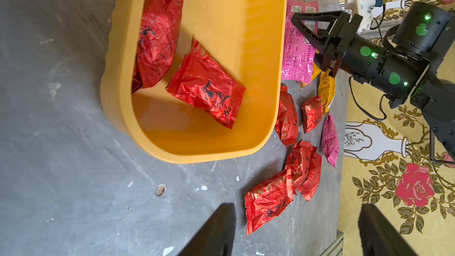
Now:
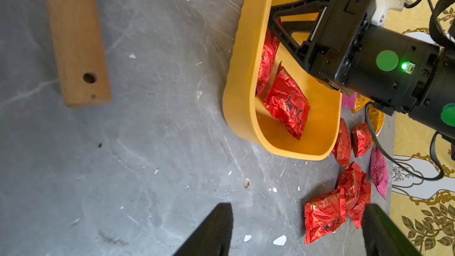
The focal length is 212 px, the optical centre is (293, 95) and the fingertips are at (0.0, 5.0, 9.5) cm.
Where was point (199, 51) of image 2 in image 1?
[43, 21]
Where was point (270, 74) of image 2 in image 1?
[174, 54]
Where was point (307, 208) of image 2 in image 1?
[248, 198]
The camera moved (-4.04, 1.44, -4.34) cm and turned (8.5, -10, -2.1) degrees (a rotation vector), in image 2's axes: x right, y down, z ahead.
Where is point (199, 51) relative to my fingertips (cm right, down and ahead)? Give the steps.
Match in image 1: (43, 21)
Lens distortion: small
Corrected for the turn = (43, 21) rotated by (-8.5, 10, 2.1) degrees = (125, 57)
Disparity in x = 125 − 199 = -74 px
Pixels from centre = 125 − 293 = -168 px
Depth = (focal length × move right − pixels from centre × move ahead) ÷ disparity = (212 × (-4.04) − (-168) × (-4.34)) ÷ (-74) = (-856.48 − 729.12) ÷ (-74) = -1585.6 ÷ (-74) = 21.4 cm
Right of the camera ≈ -9.6 cm
Down from the camera ≈ -4.2 cm
From the fingertips = (right, down, depth) − fingertips = (-9.6, -4.2, 21.4) − (0.0, 5.0, 9.5) = (-9.6, -9.2, 11.9) cm
Between the fingers? no
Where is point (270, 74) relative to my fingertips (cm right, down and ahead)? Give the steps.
Match in image 1: (174, 54)
Lens distortion: small
Corrected for the turn = (174, 54) rotated by (-8.5, 10, 2.1) degrees = (221, 85)
Disparity in x = 221 − 270 = -49 px
Pixels from centre = 221 − 293 = -72 px
Depth = (focal length × move right − pixels from centre × move ahead) ÷ disparity = (212 × (-4.04) − (-72) × (-4.34)) ÷ (-49) = (-856.48 − 312.48) ÷ (-49) = -1168.96 ÷ (-49) = 23.9 cm
Right of the camera ≈ -2.5 cm
Down from the camera ≈ -2.2 cm
From the fingertips = (right, down, depth) − fingertips = (-2.5, -2.2, 23.9) − (0.0, 5.0, 9.5) = (-2.5, -7.2, 14.4) cm
Between the fingers? no
